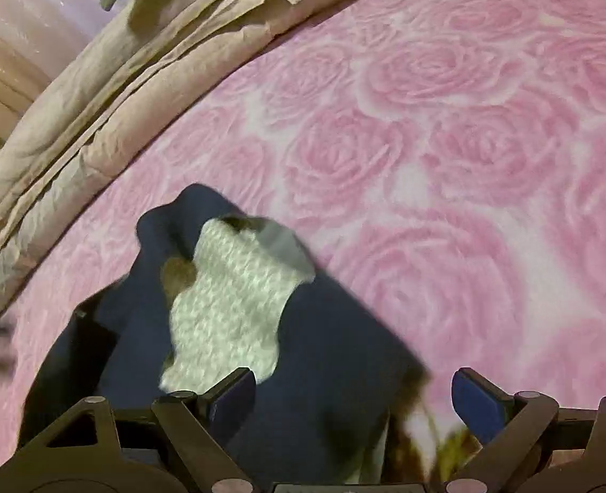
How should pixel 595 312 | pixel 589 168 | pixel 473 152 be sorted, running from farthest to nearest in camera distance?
pixel 473 152
pixel 589 168
pixel 595 312

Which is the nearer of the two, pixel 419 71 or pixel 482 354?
pixel 482 354

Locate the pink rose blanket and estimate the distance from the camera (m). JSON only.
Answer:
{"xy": [536, 164], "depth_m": 0.233}

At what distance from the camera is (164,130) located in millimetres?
583

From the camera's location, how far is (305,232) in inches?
12.58

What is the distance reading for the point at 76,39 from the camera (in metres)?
1.311

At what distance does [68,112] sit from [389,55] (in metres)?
0.508

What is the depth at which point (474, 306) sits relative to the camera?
0.706 feet

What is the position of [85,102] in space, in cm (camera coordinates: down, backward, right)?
(-23.6, -54.2, -35.4)

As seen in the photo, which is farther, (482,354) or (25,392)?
(25,392)

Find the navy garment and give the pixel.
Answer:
(328, 379)

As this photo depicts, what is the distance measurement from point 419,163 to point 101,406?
0.883ft

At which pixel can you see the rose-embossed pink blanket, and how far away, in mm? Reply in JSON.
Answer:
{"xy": [510, 133], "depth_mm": 256}

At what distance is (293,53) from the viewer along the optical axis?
48.4 centimetres

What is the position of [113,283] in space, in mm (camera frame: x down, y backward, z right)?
(40, -436, -229)

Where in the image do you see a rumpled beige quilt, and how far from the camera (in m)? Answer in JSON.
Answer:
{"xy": [99, 85], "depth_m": 0.531}

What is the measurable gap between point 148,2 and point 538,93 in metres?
0.544

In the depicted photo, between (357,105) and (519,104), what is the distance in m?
0.154

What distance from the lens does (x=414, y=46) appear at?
0.365 m

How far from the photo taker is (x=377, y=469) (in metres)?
0.191

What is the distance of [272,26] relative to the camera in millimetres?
495
